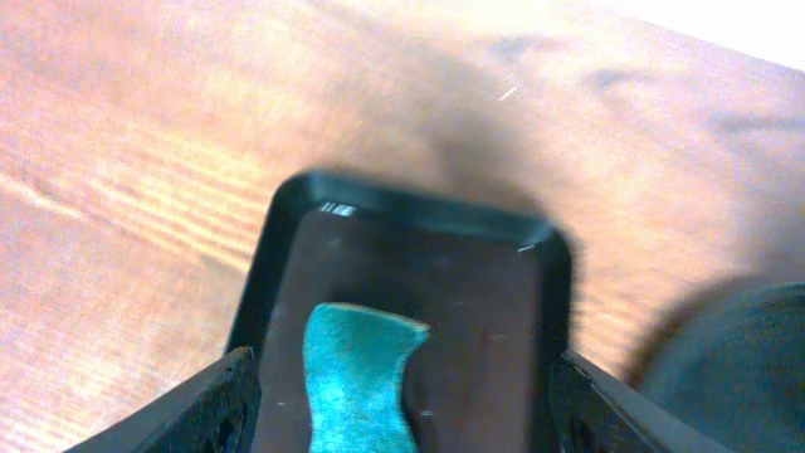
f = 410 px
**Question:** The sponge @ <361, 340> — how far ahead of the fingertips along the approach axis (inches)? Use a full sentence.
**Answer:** The gripper's remaining advance to be level with the sponge @ <361, 340> is 4.3 in.

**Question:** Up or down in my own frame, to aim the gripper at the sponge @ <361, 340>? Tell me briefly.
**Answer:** Move the gripper down.

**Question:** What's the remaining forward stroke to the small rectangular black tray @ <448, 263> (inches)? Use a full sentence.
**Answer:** The approach-axis offset between the TCP and the small rectangular black tray @ <448, 263> is 6.7 in.

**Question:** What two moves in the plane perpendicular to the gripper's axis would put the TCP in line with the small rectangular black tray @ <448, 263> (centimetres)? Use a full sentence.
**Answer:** It's 2.9 cm right and 7.3 cm down in the gripper's frame.

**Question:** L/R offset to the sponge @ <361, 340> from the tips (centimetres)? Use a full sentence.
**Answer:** Measured left/right from the fingertips, the sponge @ <361, 340> sits 2.5 cm left.

